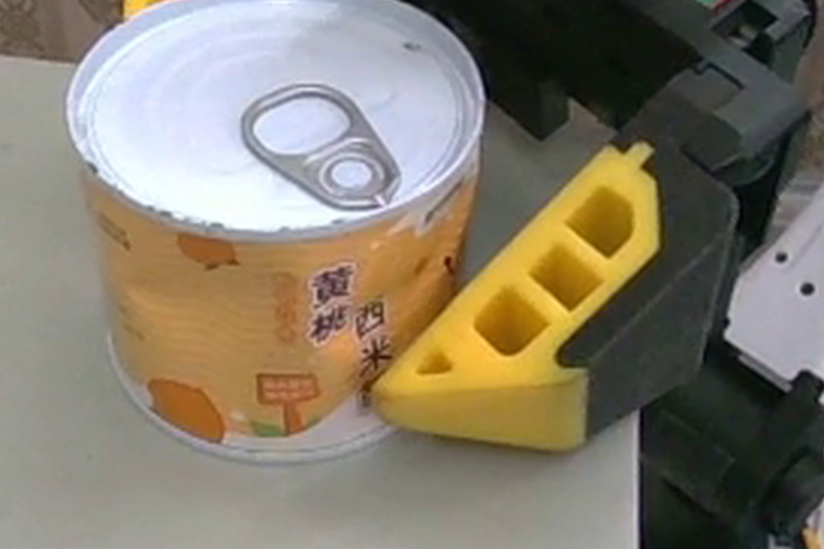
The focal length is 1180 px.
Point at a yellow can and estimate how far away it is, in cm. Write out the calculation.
Position in the image: (279, 137)
Opposite edges: (95, 220), (466, 220)
Size in the image = 466 − 95 = 371 px
True size ≈ 6.4 cm
Depth = focal length × true size / size in the image = 1180 × 6.4 / 371 = 20.4 cm
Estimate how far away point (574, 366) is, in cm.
19.6
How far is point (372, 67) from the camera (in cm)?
21.1
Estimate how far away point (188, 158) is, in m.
0.198
